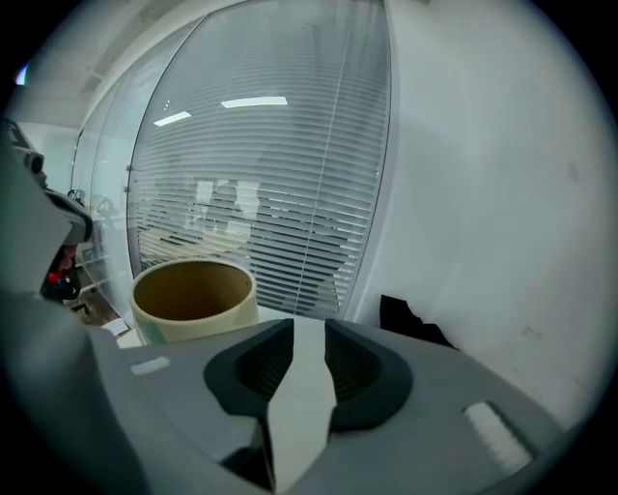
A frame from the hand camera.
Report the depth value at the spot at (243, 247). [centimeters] 45.1 cm
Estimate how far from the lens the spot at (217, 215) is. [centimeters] 43.3 cm
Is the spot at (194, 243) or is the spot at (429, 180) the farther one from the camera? the spot at (194, 243)
